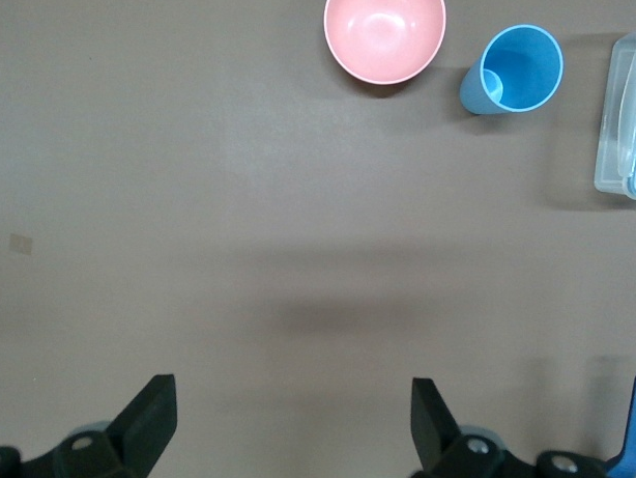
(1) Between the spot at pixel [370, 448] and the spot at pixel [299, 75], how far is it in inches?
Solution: 20.5
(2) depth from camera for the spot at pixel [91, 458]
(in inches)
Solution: 4.0
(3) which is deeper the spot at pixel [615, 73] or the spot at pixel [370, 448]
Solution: spot at pixel [370, 448]
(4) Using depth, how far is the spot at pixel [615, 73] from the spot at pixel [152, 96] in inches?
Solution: 22.5
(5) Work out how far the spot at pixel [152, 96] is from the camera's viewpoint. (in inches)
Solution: 19.9
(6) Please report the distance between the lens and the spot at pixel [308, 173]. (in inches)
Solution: 20.3
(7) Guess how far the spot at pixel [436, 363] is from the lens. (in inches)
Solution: 21.7
